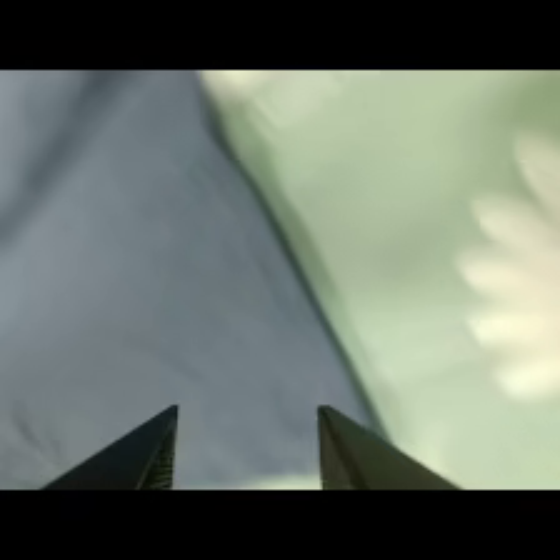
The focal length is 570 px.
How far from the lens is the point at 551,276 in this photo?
17.8 centimetres

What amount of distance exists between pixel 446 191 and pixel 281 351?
108mm

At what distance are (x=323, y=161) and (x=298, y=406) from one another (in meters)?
0.116

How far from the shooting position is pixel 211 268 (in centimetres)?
27.7

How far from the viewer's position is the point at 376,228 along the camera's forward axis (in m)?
0.211

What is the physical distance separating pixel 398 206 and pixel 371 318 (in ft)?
0.155

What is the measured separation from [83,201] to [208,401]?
13.4 cm

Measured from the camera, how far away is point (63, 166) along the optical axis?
32.9 centimetres

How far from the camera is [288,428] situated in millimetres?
282

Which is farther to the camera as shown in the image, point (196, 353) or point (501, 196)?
point (196, 353)

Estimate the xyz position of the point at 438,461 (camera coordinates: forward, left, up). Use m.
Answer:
(0.232, -0.079, -0.061)

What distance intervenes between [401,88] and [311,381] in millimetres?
129

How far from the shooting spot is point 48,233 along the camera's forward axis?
36.3 centimetres

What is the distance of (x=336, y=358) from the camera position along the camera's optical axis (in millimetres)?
246

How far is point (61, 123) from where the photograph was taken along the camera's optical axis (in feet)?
1.040

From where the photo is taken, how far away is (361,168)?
20.7 cm

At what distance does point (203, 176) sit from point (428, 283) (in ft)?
0.372

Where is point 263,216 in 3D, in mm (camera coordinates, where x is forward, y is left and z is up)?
(245, -9, 41)

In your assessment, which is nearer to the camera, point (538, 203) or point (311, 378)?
point (538, 203)

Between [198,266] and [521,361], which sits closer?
[521,361]

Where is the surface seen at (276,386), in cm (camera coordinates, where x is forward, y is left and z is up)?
(27.7, -1.6, -3.6)
